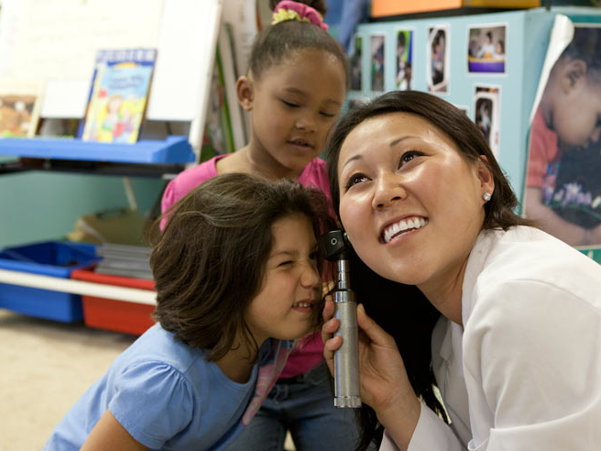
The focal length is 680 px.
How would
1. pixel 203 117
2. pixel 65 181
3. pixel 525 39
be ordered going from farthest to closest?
pixel 65 181
pixel 203 117
pixel 525 39

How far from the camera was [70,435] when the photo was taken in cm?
112

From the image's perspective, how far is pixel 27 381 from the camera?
203 centimetres

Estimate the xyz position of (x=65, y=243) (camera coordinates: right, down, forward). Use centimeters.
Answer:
(-92, 7, 266)

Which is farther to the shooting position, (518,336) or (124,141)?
(124,141)

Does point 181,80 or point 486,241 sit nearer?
point 486,241

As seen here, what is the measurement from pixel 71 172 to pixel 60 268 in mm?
364

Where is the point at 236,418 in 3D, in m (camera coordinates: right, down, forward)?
(-0.11, 0.33, 1.17)

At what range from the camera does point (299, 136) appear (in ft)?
4.60

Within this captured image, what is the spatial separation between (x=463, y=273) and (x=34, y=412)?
137cm

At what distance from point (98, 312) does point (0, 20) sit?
1.15m

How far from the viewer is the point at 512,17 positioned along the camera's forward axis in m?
1.71

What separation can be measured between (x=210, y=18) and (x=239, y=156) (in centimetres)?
73

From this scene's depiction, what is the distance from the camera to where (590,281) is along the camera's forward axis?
2.43ft

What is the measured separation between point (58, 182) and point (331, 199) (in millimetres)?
2106

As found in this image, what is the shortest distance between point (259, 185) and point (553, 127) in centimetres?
100

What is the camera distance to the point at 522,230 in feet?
2.94

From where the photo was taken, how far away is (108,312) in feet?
7.64

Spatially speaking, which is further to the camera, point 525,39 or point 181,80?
point 181,80

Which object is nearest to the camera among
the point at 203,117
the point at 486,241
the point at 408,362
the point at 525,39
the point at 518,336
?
the point at 518,336

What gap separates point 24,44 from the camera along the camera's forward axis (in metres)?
2.46

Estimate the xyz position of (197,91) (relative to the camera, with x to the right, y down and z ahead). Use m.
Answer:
(-0.31, -0.41, 2.06)

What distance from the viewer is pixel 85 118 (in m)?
2.26
